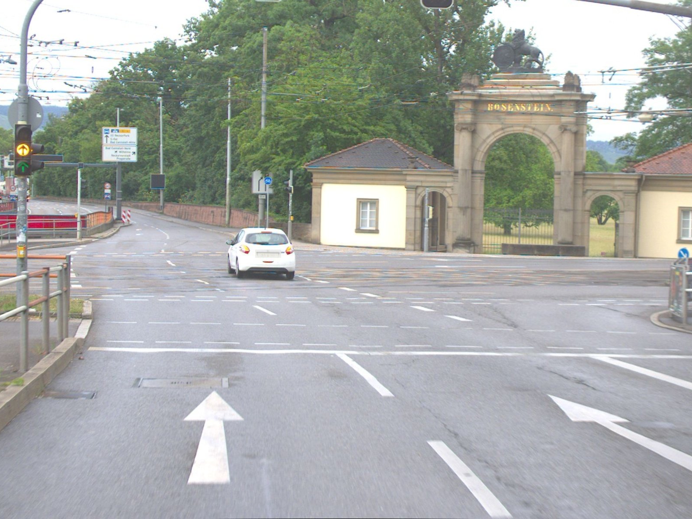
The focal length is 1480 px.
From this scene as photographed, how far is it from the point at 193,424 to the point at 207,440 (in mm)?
972

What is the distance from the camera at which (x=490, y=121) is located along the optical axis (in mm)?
72963

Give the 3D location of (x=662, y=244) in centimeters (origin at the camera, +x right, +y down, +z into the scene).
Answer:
(1549, -72, 7265)

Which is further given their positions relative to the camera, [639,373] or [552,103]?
[552,103]

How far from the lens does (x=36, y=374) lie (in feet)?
47.6

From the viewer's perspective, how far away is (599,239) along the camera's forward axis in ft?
236

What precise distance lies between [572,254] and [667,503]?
56347 millimetres

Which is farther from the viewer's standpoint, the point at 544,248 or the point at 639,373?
the point at 544,248

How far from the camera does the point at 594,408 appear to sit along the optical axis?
45.9ft

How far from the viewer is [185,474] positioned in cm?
994

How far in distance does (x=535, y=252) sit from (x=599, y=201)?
9439mm

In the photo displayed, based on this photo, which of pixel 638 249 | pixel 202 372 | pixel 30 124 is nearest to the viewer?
pixel 202 372

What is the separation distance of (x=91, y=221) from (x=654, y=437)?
58.4 meters

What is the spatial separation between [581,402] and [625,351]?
720 centimetres

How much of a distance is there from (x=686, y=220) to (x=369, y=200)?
16.2 metres

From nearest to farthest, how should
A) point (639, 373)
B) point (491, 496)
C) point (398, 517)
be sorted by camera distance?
point (398, 517) < point (491, 496) < point (639, 373)

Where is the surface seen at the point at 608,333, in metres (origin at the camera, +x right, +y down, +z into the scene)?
(4.66, 1.30, 26.35)

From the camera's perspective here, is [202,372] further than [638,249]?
No

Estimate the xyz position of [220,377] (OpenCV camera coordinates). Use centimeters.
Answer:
(-138, 128, 1621)

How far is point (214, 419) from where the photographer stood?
1275 cm

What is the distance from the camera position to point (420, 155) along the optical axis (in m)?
77.1

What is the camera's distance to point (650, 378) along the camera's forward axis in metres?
17.2

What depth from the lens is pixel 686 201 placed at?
7223 cm
